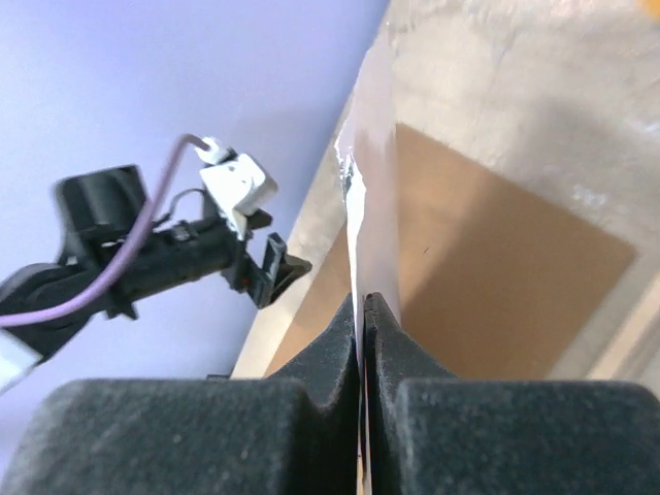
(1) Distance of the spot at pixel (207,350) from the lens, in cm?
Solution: 74 cm.
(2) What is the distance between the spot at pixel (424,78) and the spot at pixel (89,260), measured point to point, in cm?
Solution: 39 cm.
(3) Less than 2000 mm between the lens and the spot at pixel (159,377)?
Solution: Yes.
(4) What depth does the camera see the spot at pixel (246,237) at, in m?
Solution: 0.45 m.
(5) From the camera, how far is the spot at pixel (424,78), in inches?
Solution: 20 in.
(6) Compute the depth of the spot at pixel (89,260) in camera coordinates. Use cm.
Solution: 38 cm.
